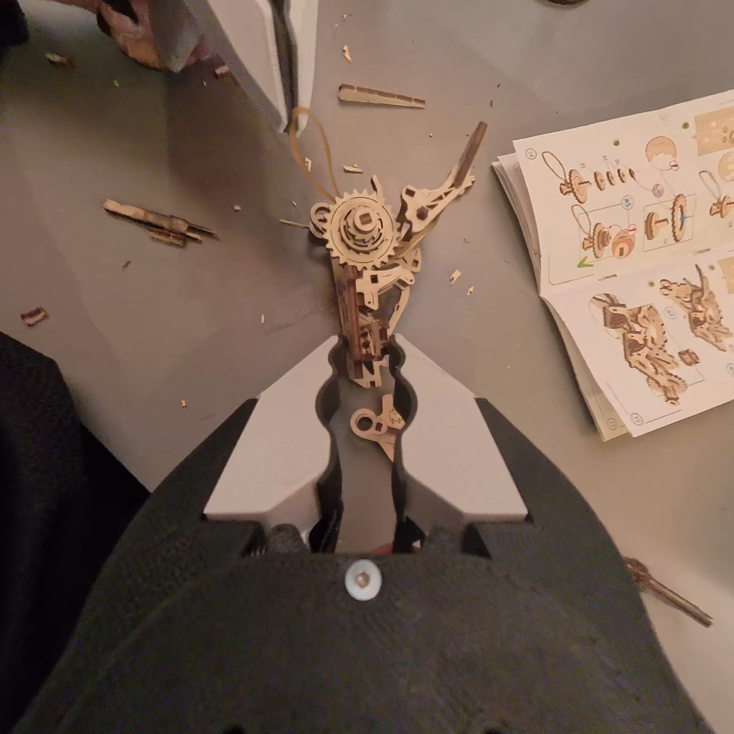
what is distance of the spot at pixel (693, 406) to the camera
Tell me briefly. 15.8 centimetres or so.
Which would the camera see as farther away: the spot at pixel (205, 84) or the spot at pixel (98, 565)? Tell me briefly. the spot at pixel (205, 84)
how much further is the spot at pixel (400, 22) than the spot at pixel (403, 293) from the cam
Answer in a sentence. The gap is 4.3 centimetres.
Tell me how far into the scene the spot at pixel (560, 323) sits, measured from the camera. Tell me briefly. Approximately 17.3 centimetres.
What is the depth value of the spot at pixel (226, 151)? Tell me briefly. About 17.4 centimetres.
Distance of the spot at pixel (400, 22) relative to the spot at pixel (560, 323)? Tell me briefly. roughly 21.7 centimetres
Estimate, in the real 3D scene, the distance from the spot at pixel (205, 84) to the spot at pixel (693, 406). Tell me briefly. Roughly 31.9 centimetres.
